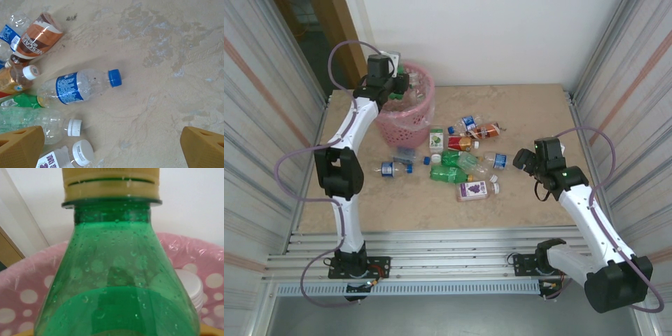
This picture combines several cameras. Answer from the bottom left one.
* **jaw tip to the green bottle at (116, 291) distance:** 4 centimeters.
